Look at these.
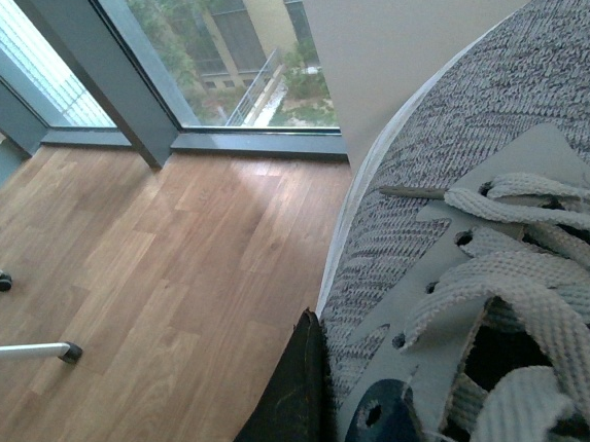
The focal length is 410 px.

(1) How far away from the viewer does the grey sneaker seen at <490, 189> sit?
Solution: approx. 8.8 cm
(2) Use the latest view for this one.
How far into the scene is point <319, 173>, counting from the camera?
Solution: approx. 114.2 cm
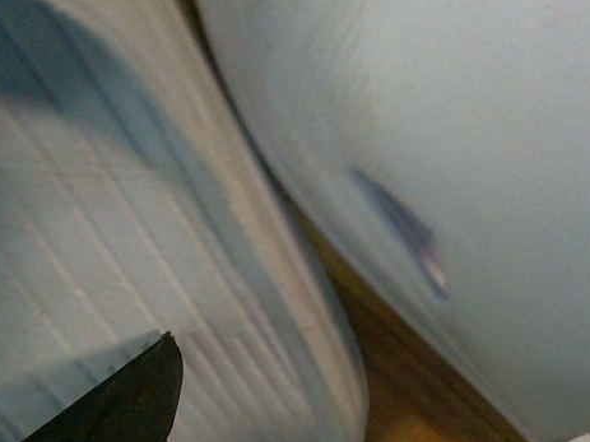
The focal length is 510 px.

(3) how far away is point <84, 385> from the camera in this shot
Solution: approx. 10.7 cm
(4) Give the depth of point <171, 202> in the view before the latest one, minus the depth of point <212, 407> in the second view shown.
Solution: 117.2 cm
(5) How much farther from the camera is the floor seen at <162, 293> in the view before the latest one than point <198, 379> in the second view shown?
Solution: 93.7 cm
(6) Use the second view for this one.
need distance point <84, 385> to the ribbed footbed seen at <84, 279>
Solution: approx. 2.3 cm
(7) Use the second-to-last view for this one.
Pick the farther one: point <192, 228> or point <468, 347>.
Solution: point <192, 228>
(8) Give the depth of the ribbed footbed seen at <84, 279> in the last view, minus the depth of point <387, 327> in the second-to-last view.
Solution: 2.5 cm
